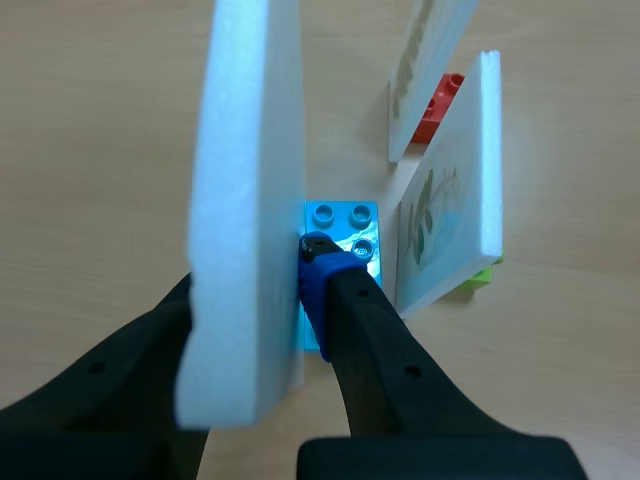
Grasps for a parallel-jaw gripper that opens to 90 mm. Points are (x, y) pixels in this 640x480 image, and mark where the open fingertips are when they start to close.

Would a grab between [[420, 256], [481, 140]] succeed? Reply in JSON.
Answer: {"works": false, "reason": "finger_hits_object"}

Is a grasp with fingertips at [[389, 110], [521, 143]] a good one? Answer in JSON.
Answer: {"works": true}

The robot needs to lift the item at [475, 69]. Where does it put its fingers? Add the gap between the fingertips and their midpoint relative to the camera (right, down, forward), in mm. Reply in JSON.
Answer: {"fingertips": [[395, 192], [510, 191]], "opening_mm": 40, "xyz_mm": [43, -15, 130]}

